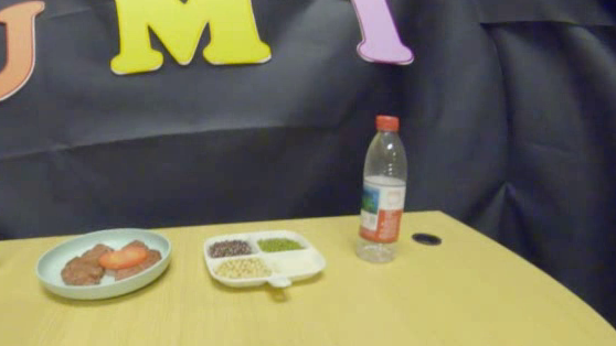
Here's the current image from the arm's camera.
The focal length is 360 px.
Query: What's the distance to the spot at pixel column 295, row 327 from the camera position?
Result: approx. 0.348 m
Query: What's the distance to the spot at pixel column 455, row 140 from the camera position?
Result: approx. 0.952 m
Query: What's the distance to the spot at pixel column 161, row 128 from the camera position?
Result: approx. 0.723 m
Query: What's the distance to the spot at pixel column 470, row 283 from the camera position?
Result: approx. 0.474 m
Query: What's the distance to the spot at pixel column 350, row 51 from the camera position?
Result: approx. 0.848 m
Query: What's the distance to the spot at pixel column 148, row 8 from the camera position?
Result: approx. 0.685 m
